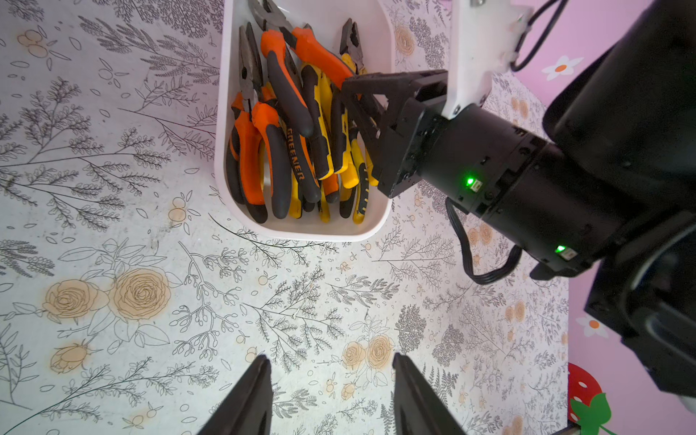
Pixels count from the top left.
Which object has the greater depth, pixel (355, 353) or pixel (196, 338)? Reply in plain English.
The more distant is pixel (355, 353).
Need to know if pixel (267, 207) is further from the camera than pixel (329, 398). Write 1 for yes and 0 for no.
0
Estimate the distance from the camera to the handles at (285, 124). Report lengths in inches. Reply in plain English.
Close to 8.4 inches.
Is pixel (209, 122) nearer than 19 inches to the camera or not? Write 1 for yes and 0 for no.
1
